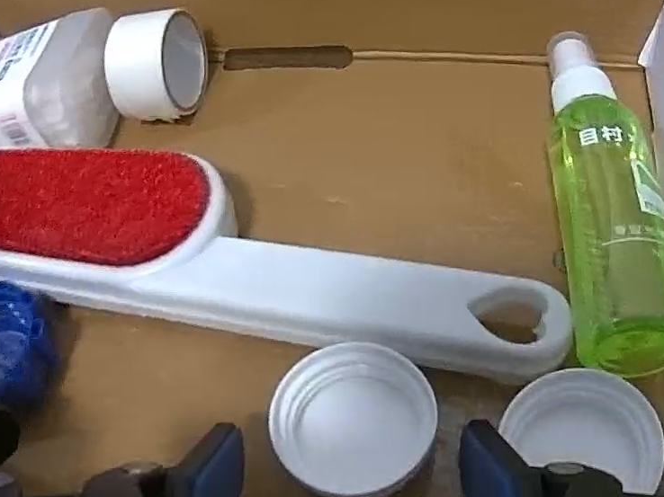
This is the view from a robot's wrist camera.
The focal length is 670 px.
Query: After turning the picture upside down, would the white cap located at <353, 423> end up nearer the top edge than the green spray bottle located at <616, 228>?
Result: yes
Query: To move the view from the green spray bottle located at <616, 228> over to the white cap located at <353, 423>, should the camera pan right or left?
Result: left
